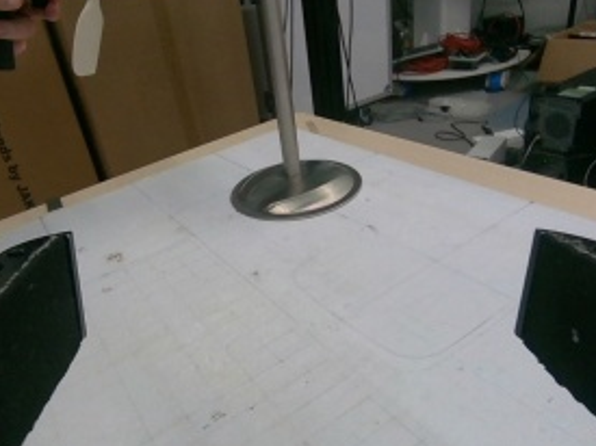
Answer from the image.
**Question:** How far away does pixel (193,282) sit from the point where this was shot?
[A] 40 centimeters
[B] 87 centimeters
[C] 187 centimeters
**Answer:** A

**Question:** How much larger is the depth of pixel (228,323) than that of pixel (428,399)?
[A] 8 centimeters
[B] 5 centimeters
**Answer:** A

**Question:** Can you tell if pixel (141,332) is more than 90 centimeters away from the camera?
[A] Yes
[B] No
**Answer:** B

